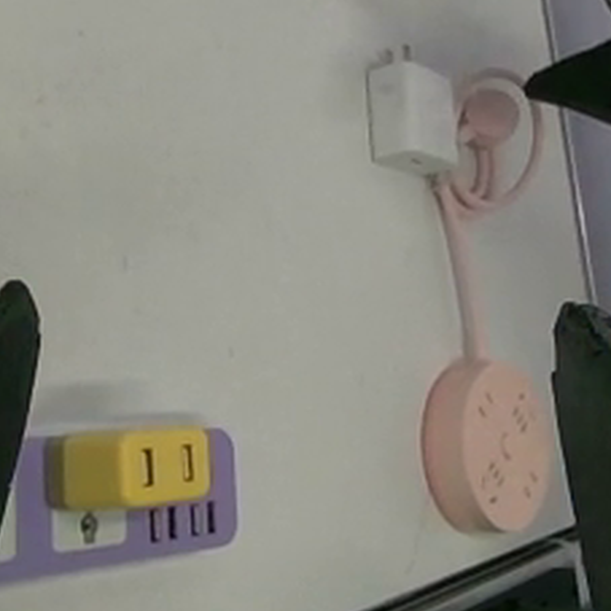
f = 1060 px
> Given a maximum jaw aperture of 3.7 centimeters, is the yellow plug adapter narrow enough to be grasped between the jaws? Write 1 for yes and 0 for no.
1
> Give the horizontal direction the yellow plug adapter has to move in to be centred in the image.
right
